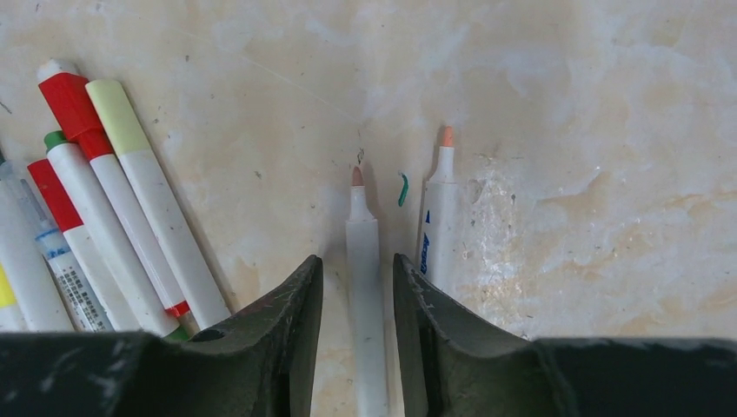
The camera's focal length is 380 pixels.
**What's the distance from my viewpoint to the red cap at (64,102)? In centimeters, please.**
About 14.3cm from the camera.

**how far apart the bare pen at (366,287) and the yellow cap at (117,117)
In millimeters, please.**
They're about 119mm apart.

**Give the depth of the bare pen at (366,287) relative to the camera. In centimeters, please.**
15.1cm from the camera.

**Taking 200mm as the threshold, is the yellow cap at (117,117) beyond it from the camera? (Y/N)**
N.

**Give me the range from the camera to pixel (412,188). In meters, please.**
Around 0.148m.

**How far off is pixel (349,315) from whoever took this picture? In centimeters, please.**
Around 15.6cm.

